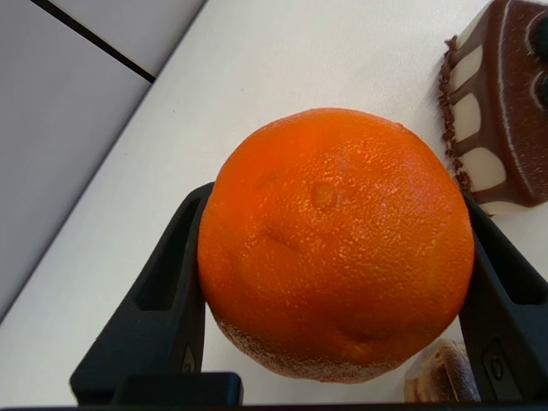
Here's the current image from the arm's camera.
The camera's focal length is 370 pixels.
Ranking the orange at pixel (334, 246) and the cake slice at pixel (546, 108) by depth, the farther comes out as the cake slice.
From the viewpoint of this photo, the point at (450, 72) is 14.5 cm away.
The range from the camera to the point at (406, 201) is 7.3 cm.
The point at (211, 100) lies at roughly 18.2 cm from the camera.
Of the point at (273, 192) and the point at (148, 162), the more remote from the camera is the point at (148, 162).
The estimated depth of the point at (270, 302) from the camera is 7.5 cm.
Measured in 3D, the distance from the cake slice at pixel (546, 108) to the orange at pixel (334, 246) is 9.2 cm.
